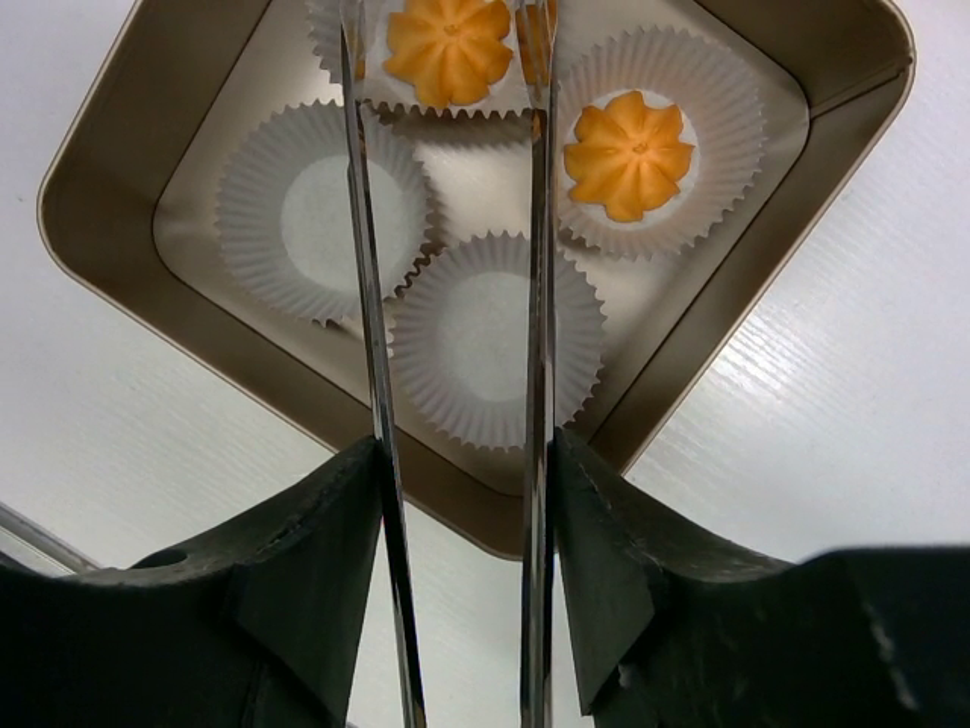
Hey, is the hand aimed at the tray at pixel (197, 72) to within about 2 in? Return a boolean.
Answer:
false
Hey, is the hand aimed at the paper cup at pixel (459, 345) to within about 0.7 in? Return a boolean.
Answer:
false
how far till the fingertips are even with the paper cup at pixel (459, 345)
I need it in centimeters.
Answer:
6.4 cm in the pointing direction.
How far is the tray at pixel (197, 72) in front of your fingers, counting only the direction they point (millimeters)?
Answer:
Looks like 120 mm.
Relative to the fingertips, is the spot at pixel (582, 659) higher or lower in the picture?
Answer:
In the picture, the spot at pixel (582, 659) appears lower than the fingertips.
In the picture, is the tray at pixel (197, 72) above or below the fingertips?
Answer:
The tray at pixel (197, 72) appears above the fingertips in the picture.
